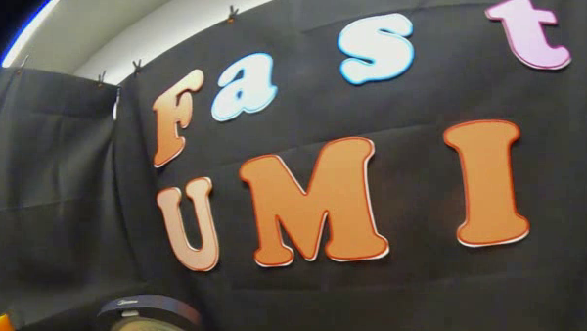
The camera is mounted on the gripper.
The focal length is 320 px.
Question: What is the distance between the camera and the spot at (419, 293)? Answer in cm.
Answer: Looks like 54.9 cm.

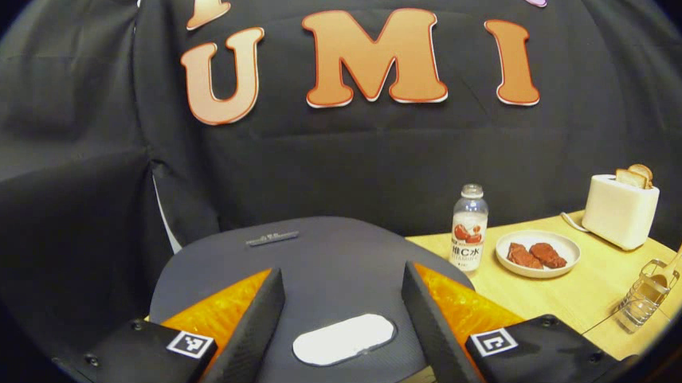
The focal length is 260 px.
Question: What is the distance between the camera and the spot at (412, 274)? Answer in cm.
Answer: Looks like 13.4 cm.

